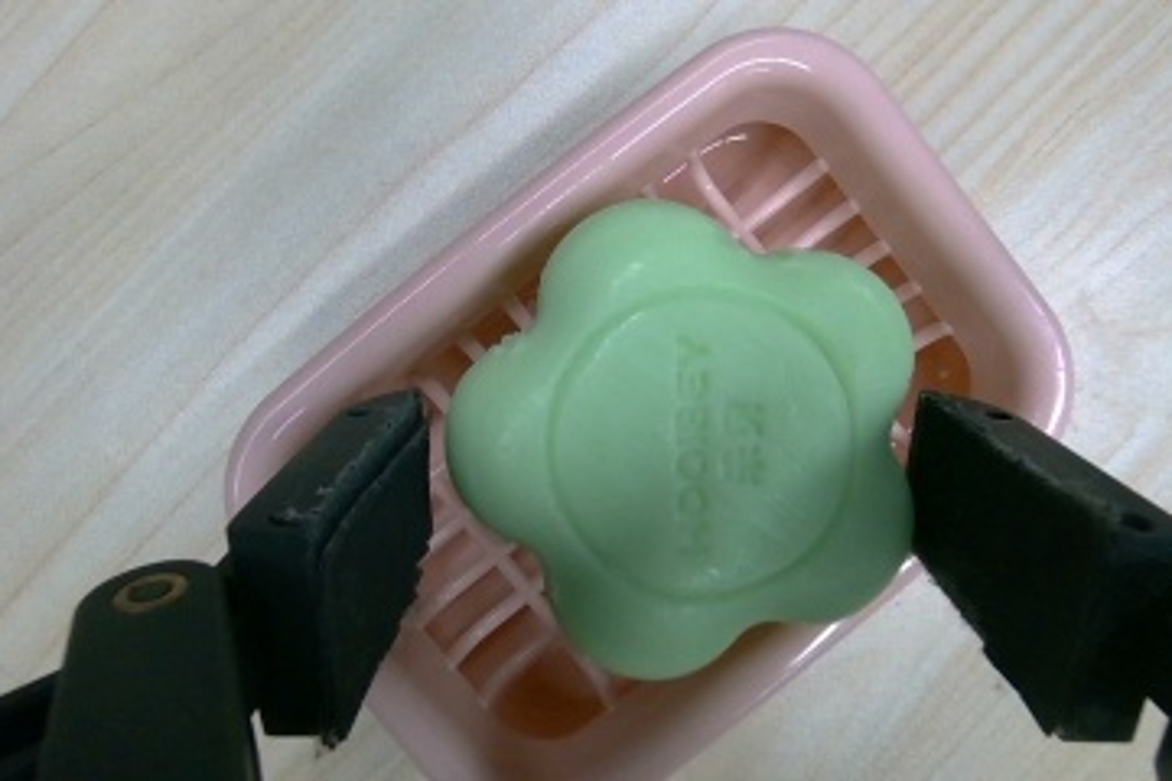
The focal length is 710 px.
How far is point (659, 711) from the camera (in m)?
0.113
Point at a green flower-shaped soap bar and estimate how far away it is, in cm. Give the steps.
Location: (669, 450)
Endpoints: (680, 206), (680, 671)
Apparent size = 671 - 206 = 465 px
Physical size ≈ 5.9 cm
Distance from the camera = focal length × physical size / apparent size = 710 × 5.9 / 465 = 9.0 cm
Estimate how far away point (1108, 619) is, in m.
0.066
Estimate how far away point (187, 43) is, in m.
0.133
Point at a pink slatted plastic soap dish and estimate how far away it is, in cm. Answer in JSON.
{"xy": [769, 138], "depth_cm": 12.6}
